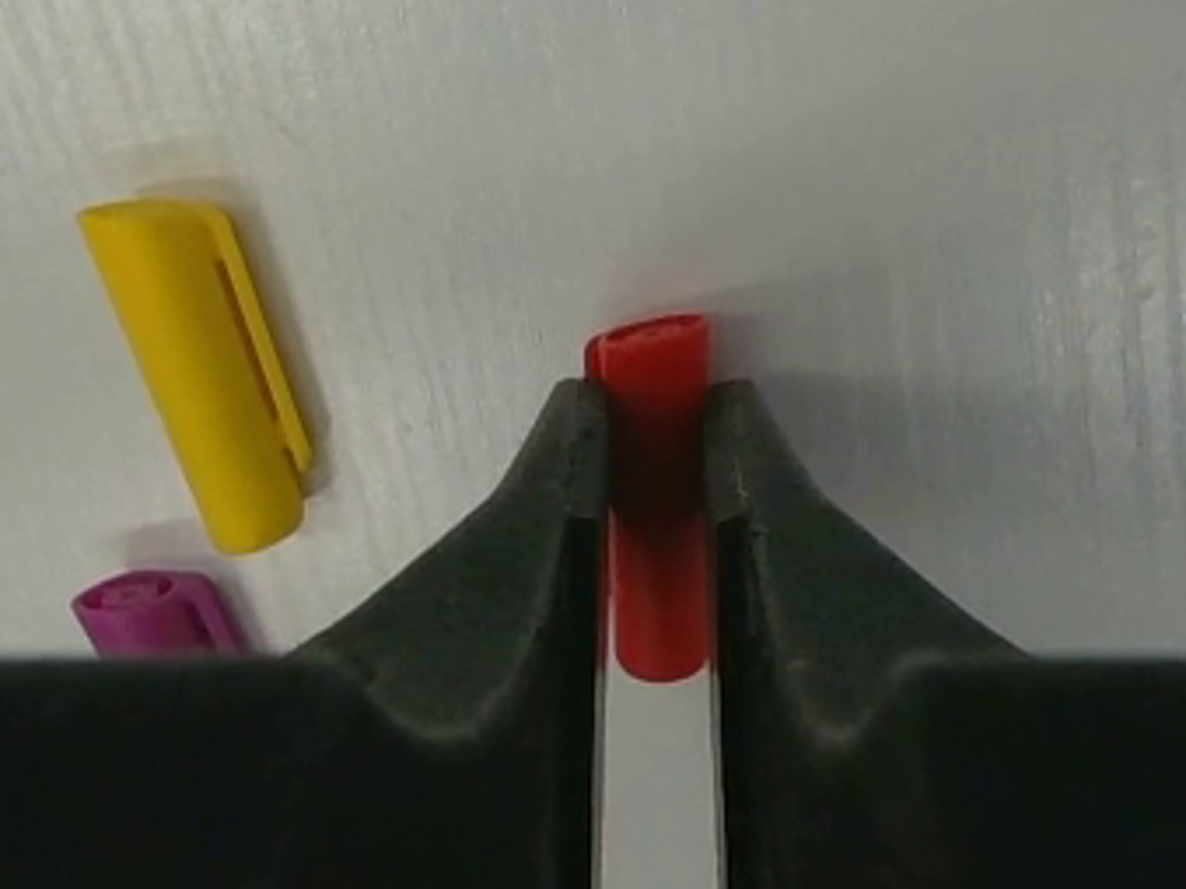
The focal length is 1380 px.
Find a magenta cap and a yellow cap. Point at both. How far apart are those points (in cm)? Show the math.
Magenta cap: at (138, 610), depth: about 15.9 cm
Yellow cap: at (169, 253), depth: about 14.5 cm
Gap across the image: about 4.2 cm
Depth gap = 15.9 - 14.5 = 1.4 cm
Straight-line distance = sqrt(gap across the image^2 + depth gap^2) = sqrt(4.2^2 + 1.4^2) = 4.4 cm
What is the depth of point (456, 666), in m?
0.075
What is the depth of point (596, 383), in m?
0.143
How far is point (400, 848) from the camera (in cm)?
4.8
